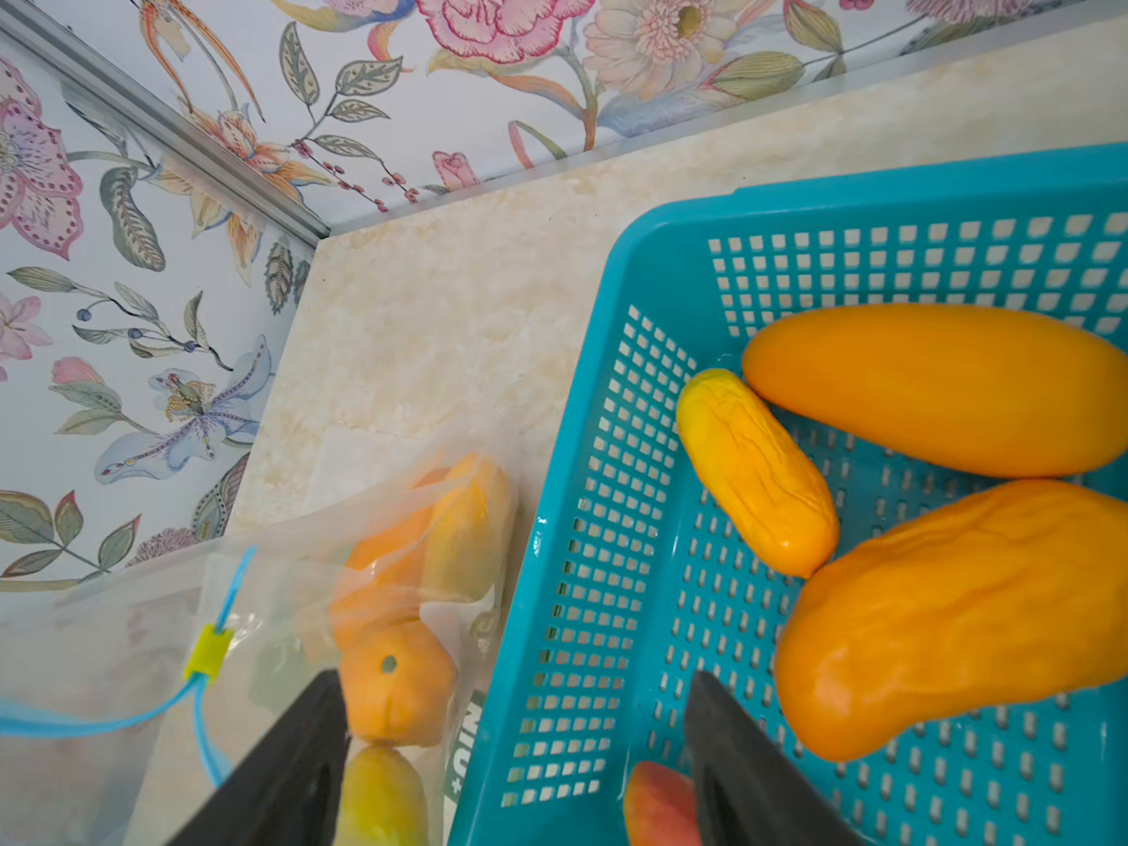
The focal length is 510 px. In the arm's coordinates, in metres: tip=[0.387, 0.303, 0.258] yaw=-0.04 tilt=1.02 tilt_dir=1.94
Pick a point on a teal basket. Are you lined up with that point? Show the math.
Teal basket: pixel (1100, 789)
Where the gripper would land if it went straight down: (762, 687)
Gap right in the image ≈ 0.119 m
Gap up in the image ≈ -0.030 m
Image right, in the arm's axes = (cos(yaw), sin(yaw)) = (cos(-0.04), sin(-0.04)) = (0.999, -0.040)
Image up, in the arm's axes = (-sin(yaw), cos(yaw)) = (0.040, 0.999)
Move = gap right × image right + gap up × image up = 0.119 × (0.999, -0.040) + (-0.030) × (0.040, 0.999) = (0.118, -0.035) m
Goal = tip + move = (0.387, 0.303) + (0.118, -0.035) = (0.505, 0.268) m
Length of the move = √(0.118² + (-0.035)²) = 0.123 m
Lined up (within 0.02 m)? 0.123 ≥ 0.02, so no
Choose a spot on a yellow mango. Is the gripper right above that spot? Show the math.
Yellow mango: pixel (761, 478)
Where the gripper would land if it went straight down: (762, 687)
Gap right in the image ≈ 0.024 m
Gap up in the image ≈ 0.090 m
Image right, in the arm's axes = (cos(yaw), sin(yaw)) = (cos(-0.04), sin(-0.04)) = (0.999, -0.040)
Image up, in the arm's axes = (-sin(yaw), cos(yaw)) = (0.040, 0.999)
Move = gap right × image right + gap up × image up = 0.024 × (0.999, -0.040) + 0.090 × (0.040, 0.999) = (0.028, 0.089) m
Goal = tip + move = (0.387, 0.303) + (0.028, 0.089) = (0.415, 0.392) m
Length of the move = √(0.028² + 0.089²) = 0.093 m
Lined up (within 0.02 m)? 0.093 ≥ 0.02, so no
